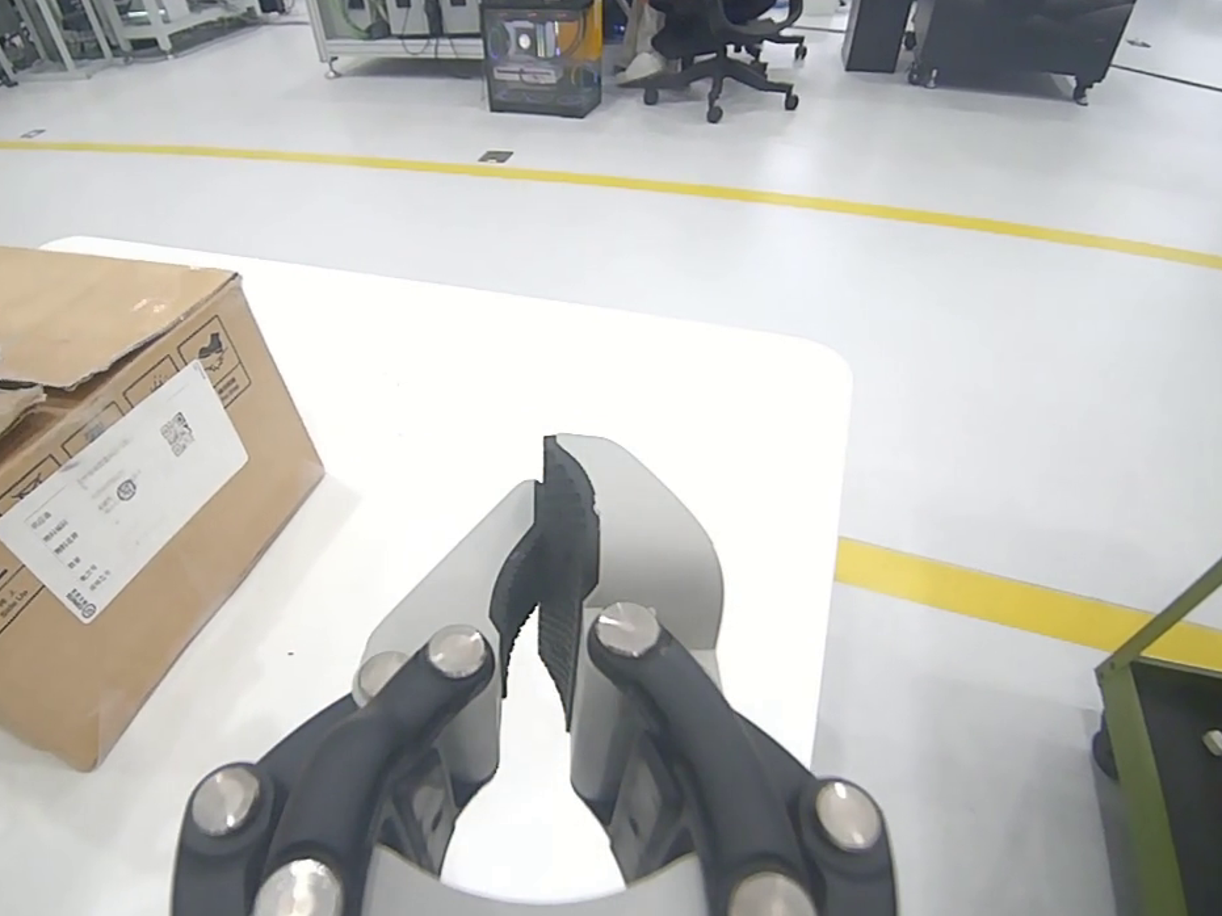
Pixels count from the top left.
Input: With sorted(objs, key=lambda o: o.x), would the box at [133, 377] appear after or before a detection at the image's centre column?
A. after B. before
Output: B.
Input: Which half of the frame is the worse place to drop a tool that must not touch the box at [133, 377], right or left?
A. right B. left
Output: B.
